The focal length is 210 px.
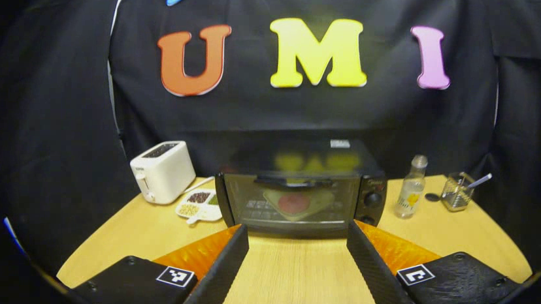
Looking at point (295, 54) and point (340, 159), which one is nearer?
point (340, 159)

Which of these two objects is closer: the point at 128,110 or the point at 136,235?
the point at 136,235

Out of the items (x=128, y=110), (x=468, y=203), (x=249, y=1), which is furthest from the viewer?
(x=128, y=110)

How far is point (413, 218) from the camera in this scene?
396 mm

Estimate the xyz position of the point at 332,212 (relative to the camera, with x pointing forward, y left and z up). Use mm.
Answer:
(371, -114, -133)

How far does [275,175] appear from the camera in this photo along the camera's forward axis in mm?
349

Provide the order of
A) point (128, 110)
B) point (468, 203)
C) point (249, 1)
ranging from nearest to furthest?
point (468, 203)
point (249, 1)
point (128, 110)

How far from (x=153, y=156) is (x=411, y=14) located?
40.86 inches

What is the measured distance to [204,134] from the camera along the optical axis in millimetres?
712

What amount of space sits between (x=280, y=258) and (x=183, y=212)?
0.279 m

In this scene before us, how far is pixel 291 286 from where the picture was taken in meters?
0.293

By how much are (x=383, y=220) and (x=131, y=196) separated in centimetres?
95.1

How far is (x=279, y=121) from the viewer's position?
67.6 centimetres

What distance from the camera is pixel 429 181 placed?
1.716ft

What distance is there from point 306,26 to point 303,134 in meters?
0.421

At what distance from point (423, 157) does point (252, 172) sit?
35.9 cm

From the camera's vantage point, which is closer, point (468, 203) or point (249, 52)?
point (468, 203)

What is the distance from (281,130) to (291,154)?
0.260 meters

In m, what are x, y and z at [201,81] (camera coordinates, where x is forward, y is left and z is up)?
(0.657, 0.246, 0.271)

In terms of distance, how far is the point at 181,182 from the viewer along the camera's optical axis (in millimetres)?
595

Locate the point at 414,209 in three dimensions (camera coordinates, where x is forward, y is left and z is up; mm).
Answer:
(388, -330, -161)

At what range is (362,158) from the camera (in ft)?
1.250

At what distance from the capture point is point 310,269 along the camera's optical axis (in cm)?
32.5
